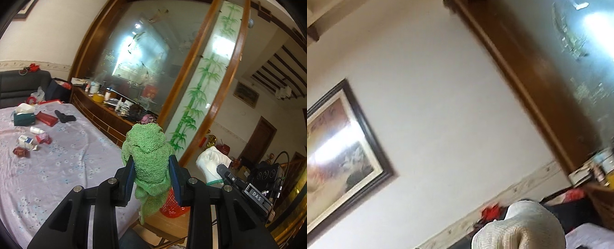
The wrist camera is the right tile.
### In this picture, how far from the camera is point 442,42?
About 8.0 ft

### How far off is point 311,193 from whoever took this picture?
About 7.6 ft

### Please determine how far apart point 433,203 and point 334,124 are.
About 3.8 ft

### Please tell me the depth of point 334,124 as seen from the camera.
About 7.9 ft

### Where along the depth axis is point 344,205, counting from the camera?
About 7.3 ft

